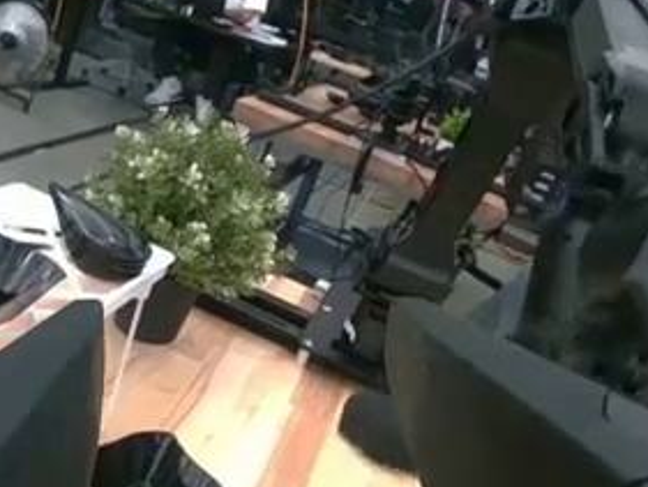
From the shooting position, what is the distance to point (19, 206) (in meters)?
0.482

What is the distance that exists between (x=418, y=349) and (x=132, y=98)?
466.8 cm

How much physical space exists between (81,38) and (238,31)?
1.368m

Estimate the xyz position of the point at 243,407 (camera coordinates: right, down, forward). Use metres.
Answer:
(-0.072, 0.141, 0.651)

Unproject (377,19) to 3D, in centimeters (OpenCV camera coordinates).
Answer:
(26.0, -116.3, 394.5)

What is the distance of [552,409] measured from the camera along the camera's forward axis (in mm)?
77

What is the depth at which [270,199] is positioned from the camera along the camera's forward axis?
0.633 metres

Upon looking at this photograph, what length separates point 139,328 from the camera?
0.669 meters

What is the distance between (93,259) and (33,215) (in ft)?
0.249

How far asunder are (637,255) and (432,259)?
44.2 cm

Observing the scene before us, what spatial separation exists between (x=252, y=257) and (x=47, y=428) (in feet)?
1.816

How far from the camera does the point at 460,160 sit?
659 millimetres

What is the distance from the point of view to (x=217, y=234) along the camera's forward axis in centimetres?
60.6

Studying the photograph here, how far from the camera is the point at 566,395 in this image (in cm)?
8.1

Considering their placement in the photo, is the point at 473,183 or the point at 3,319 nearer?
the point at 3,319

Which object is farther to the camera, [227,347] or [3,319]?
[227,347]

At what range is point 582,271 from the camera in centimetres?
32.5

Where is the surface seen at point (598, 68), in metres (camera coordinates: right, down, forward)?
(0.121, -0.080, 0.362)

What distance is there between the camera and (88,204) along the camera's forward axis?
46.9 cm

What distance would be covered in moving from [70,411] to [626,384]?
0.283 meters
